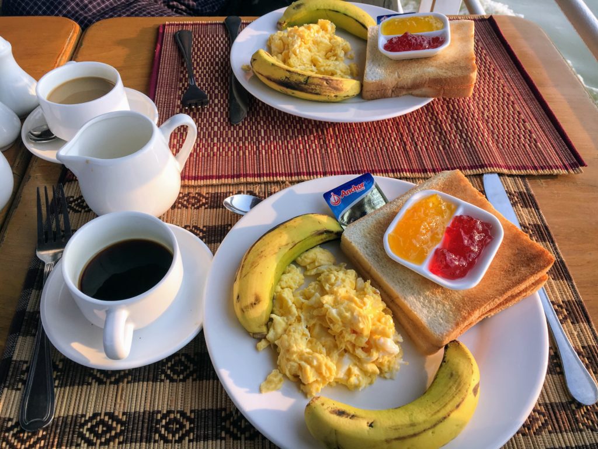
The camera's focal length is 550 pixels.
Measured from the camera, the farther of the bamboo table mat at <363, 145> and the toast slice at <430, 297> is the bamboo table mat.
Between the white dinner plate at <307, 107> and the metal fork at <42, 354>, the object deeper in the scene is the white dinner plate.
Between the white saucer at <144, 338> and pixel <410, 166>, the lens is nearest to the white saucer at <144, 338>.
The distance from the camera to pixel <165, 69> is 647 millimeters.
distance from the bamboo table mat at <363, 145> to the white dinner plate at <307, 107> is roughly 70 millimeters
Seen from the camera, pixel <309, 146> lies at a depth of 570 millimeters.
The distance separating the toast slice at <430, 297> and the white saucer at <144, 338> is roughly 213 millimeters.
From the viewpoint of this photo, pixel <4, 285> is 450 millimeters away.
